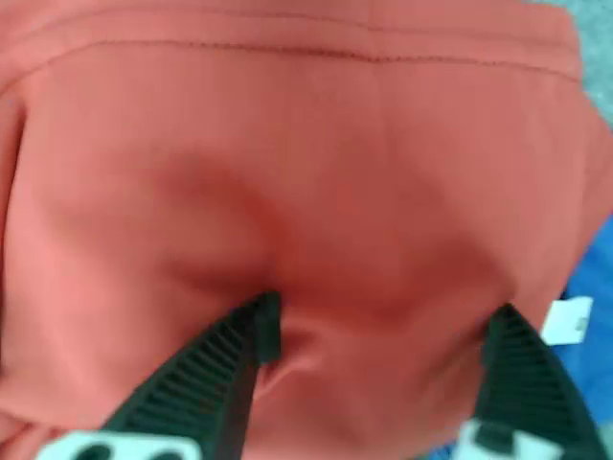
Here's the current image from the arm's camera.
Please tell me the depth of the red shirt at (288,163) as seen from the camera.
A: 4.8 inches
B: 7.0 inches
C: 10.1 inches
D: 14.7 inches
A
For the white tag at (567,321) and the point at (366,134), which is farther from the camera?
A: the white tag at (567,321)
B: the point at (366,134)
A
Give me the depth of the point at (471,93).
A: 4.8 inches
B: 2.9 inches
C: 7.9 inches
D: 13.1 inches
A
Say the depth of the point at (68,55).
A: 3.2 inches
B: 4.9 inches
B
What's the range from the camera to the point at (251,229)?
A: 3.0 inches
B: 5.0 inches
B
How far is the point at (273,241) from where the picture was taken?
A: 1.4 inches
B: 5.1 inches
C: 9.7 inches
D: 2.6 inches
B
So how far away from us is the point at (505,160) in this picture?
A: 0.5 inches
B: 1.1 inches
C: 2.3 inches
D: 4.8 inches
D
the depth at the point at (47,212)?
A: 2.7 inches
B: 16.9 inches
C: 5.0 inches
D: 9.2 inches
C
